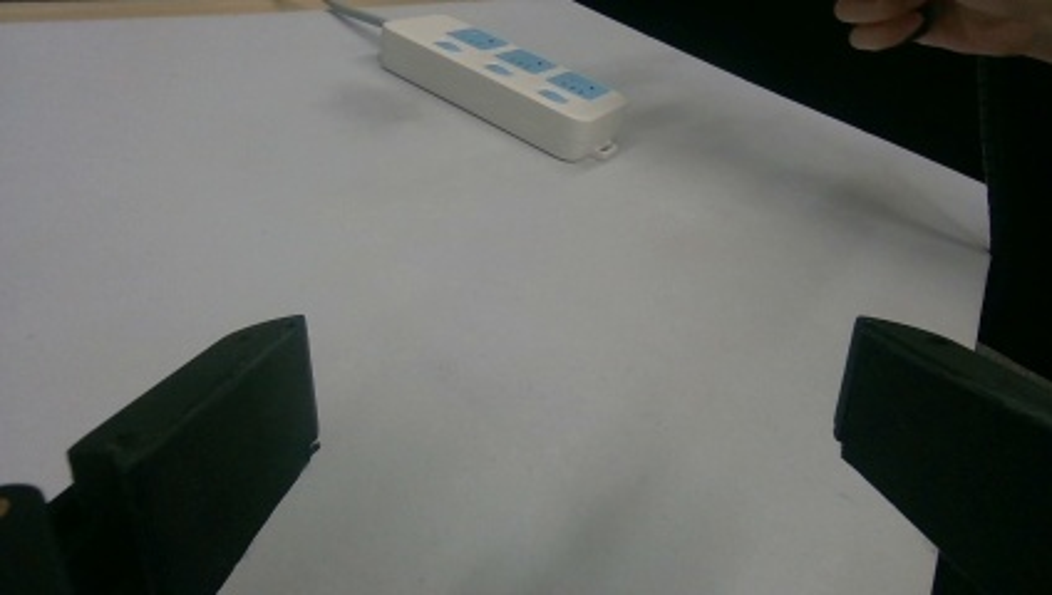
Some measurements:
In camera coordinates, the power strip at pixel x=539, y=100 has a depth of 31.8 centimetres.
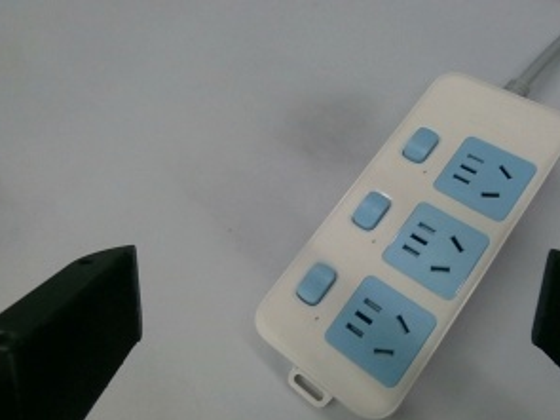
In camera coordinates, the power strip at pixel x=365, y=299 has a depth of 17.3 centimetres.
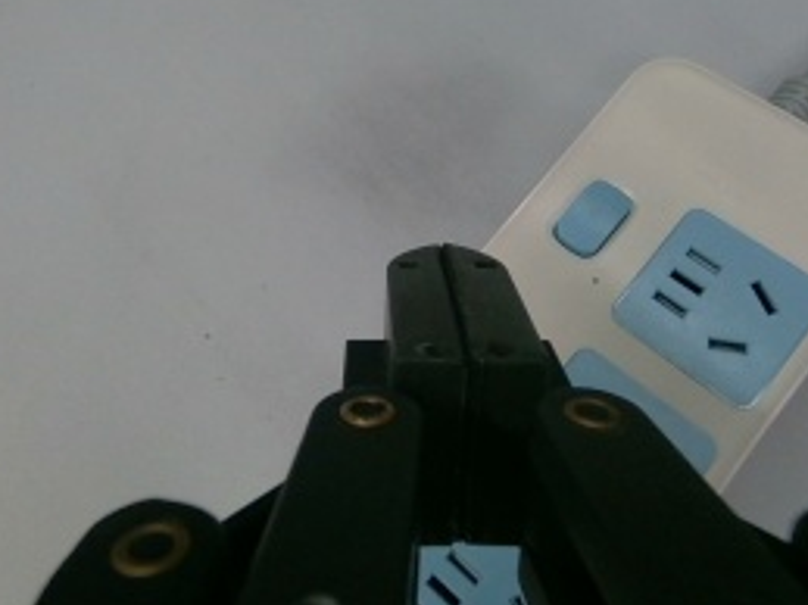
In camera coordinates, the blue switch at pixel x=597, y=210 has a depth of 15.7 centimetres.
